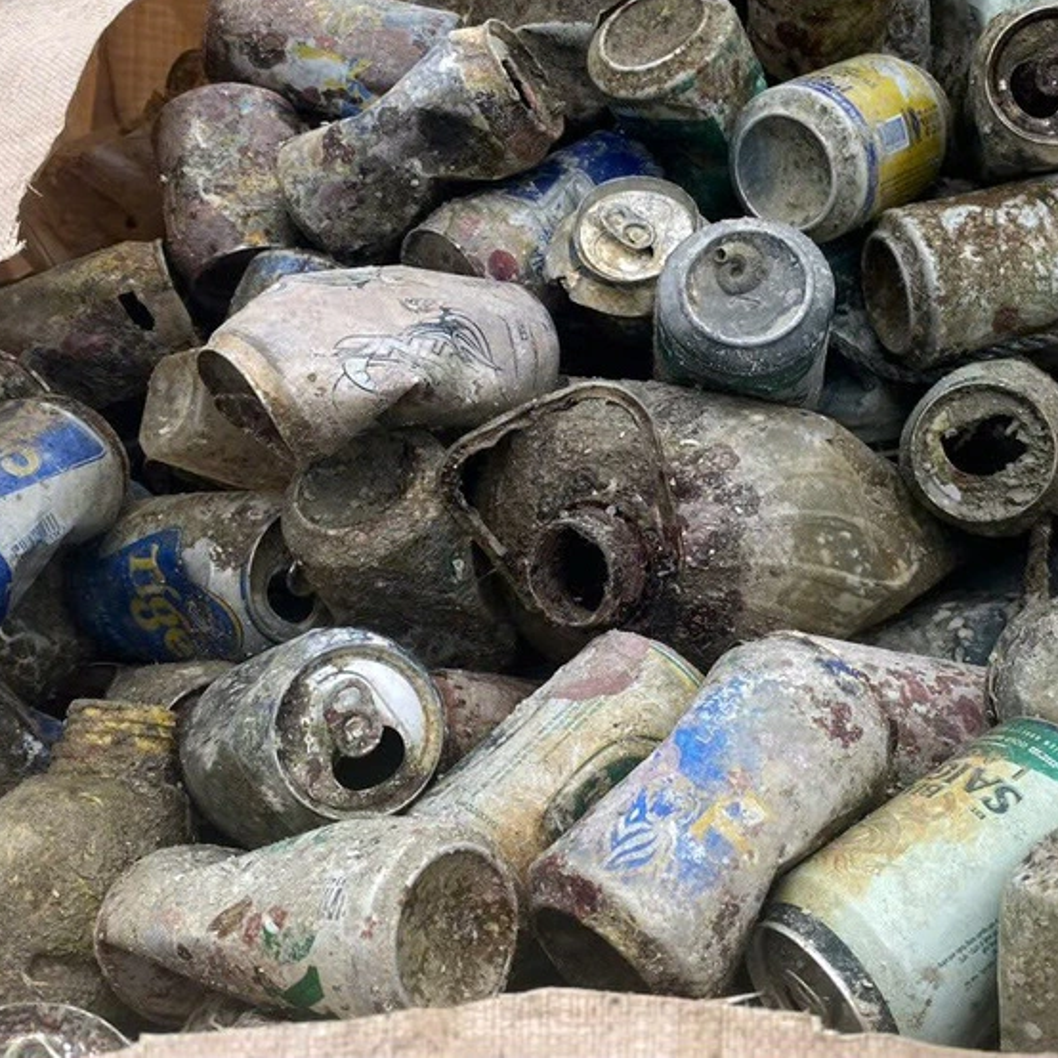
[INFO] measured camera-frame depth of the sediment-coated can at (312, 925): 65.2 centimeters
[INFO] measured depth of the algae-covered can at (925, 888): 66.2 centimeters
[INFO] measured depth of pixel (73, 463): 85.1 centimeters
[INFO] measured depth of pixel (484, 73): 89.7 centimeters
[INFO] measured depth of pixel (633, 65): 89.7 centimeters
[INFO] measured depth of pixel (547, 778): 72.2 centimeters
